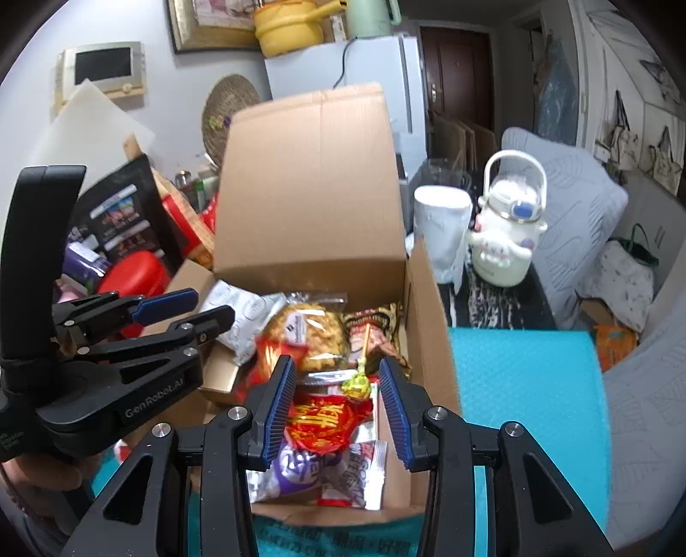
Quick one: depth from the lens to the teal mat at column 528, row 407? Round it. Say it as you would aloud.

Twenty centimetres

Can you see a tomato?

No

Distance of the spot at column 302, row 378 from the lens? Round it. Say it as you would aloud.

Twenty-three centimetres

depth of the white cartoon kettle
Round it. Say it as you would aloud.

Twenty-nine centimetres

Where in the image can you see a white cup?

column 442, row 227

